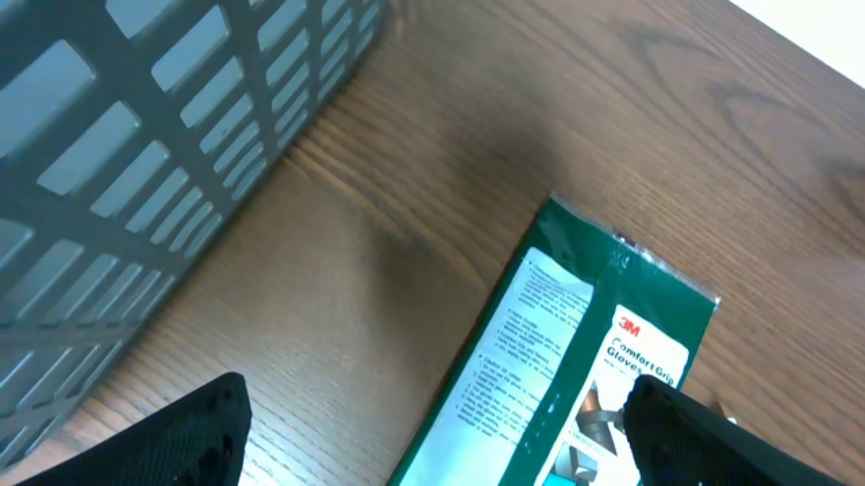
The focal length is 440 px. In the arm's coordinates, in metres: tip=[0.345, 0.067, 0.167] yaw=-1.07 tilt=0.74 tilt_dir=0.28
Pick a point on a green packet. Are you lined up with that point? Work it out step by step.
Green packet: pixel (592, 321)
Where the gripper would land, going straight down: (373, 374)
Offset right in the image ≈ 0.137 m
Offset up in the image ≈ 0.033 m
Image right, in the arm's axes = (cos(yaw), sin(yaw)) = (cos(-1.07), sin(-1.07)) = (0.480, -0.877)
Image up, in the arm's axes = (-sin(yaw), cos(yaw)) = (0.877, 0.480)
Move = offset right * image right + offset up * image up = 0.137 * (0.480, -0.877) + 0.033 * (0.877, 0.480) = (0.095, -0.104) m
Target = tip + move = (0.345, 0.067) + (0.095, -0.104) = (0.440, -0.037) m
Distance to move = sqrt(0.095^2 + (-0.104)^2) = 0.141 m
Lined up (within 0.02 m)? 0.141 >= 0.02, so no
